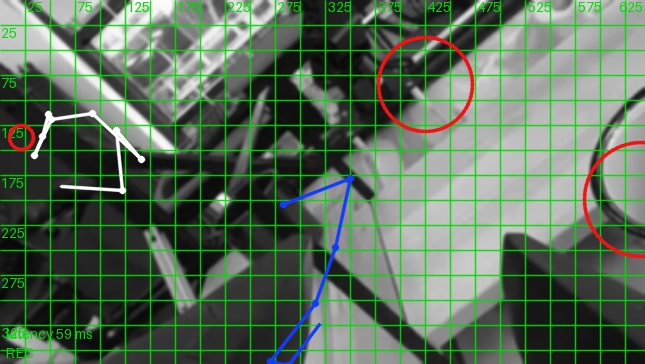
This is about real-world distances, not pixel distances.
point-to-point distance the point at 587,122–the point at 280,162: 51.0 cm
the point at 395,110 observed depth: 74.4 cm
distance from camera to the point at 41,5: 358.7 cm
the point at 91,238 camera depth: 307.4 cm
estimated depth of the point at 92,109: 366.3 cm
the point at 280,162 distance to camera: 77.5 cm
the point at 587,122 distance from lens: 31.9 cm
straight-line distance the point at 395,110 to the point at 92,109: 337.9 cm
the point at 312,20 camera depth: 67.6 cm
